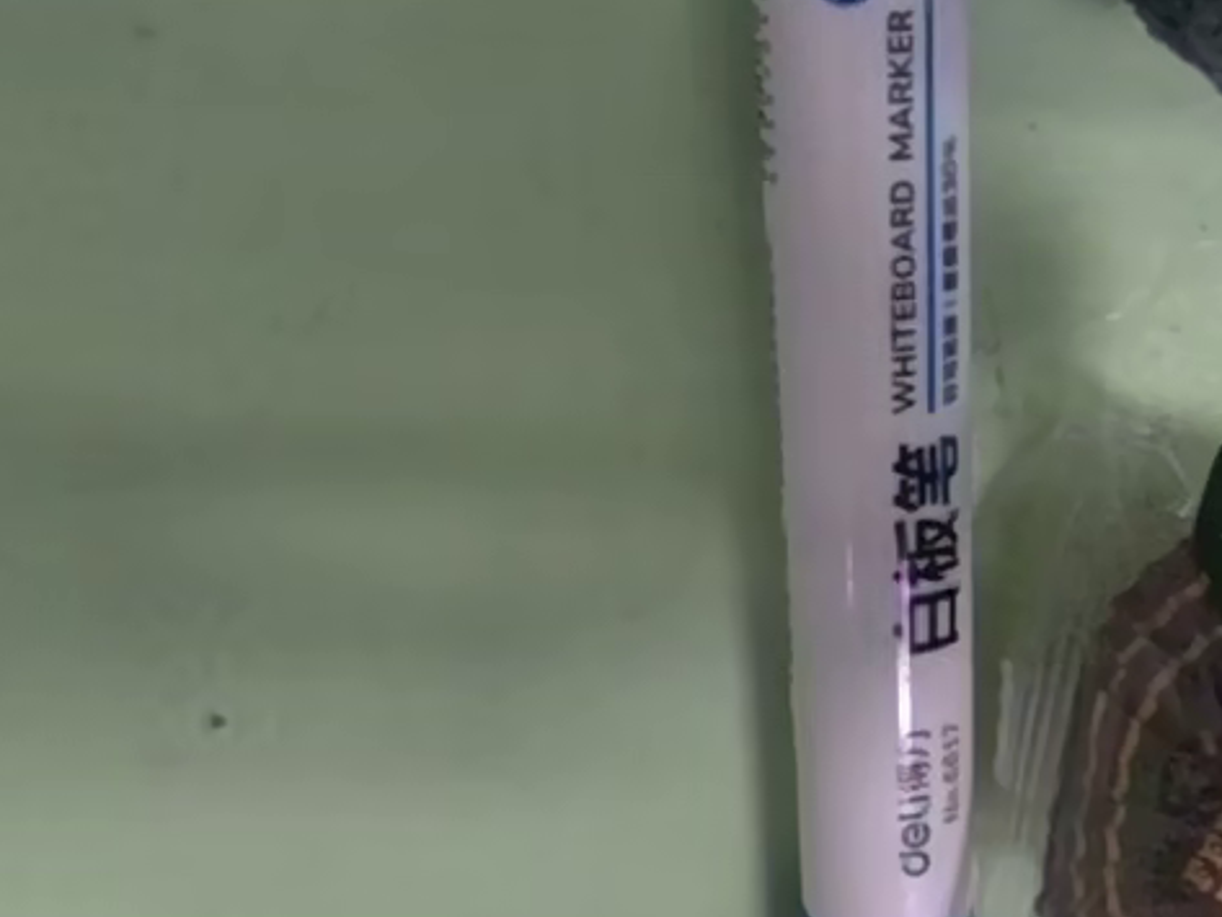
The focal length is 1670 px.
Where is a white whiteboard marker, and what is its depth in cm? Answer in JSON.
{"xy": [874, 448], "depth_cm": 13.5}
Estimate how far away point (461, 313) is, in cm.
14.8
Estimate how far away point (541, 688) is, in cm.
15.9
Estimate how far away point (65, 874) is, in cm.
16.8
